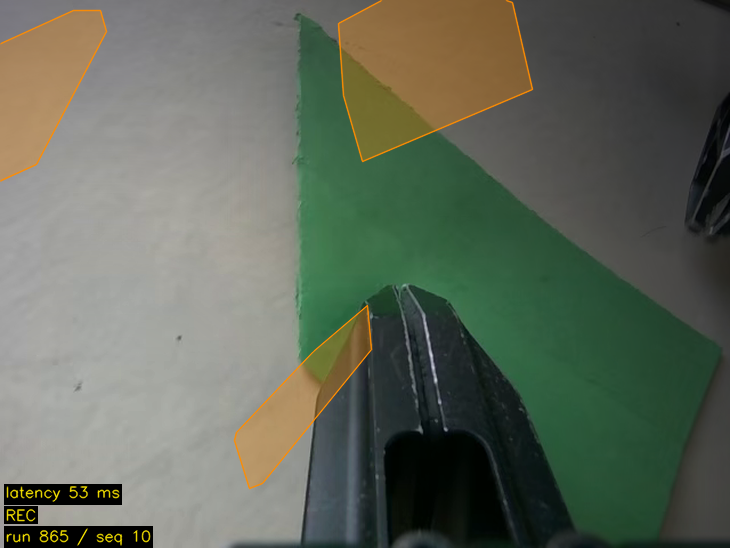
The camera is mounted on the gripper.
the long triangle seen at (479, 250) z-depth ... 111 mm.
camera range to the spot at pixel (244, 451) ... 84 mm.
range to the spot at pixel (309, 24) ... 141 mm.
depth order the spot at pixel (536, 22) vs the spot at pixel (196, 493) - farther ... The spot at pixel (536, 22).
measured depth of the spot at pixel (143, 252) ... 100 mm.
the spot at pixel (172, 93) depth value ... 124 mm.
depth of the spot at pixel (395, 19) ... 152 mm.
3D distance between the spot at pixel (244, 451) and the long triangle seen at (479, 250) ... 70 mm.
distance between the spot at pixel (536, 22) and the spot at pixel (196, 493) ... 192 mm.
